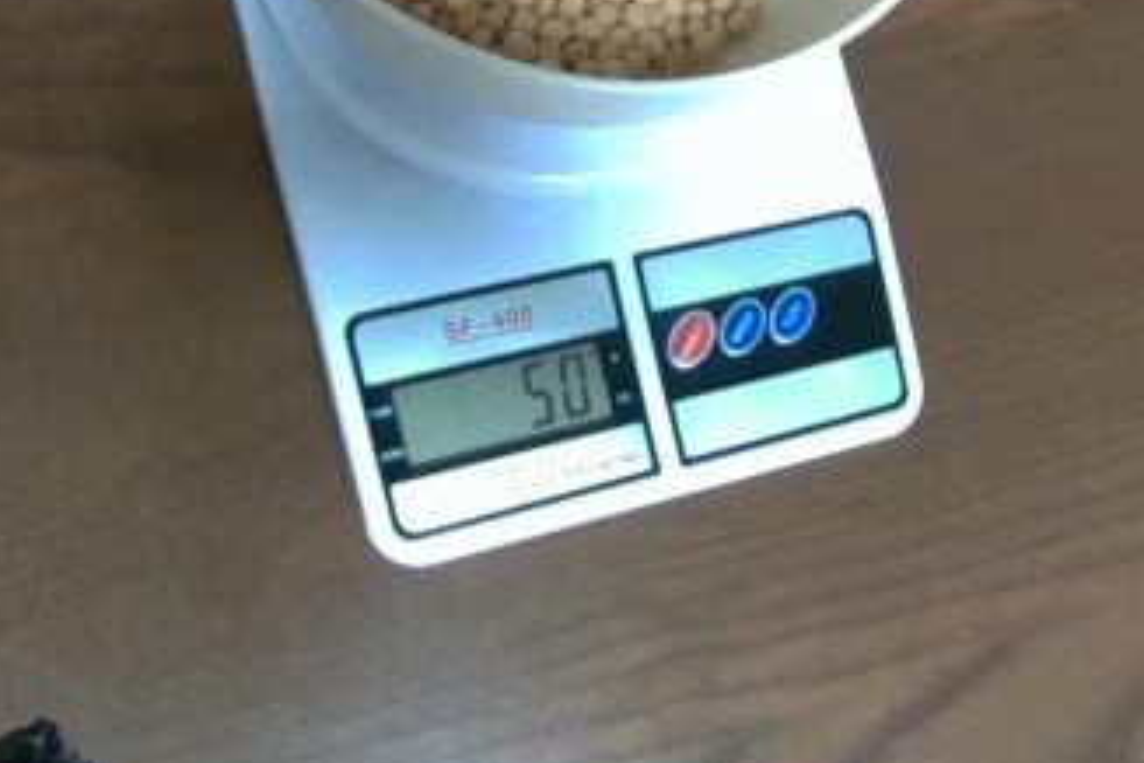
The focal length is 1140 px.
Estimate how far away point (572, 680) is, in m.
0.29
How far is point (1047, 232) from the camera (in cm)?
34.6
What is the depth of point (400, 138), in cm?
26.0
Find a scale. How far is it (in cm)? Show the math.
Position in the image: (610, 302)
Edges: (296, 240), (853, 101)
Apparent size = √((853 − 296)² + (240 − 101)²) = 574 px
Physical size ≈ 14.9 cm
Distance from the camera = focal length × physical size / apparent size = 1140 × 14.9 / 574 = 29.6 cm
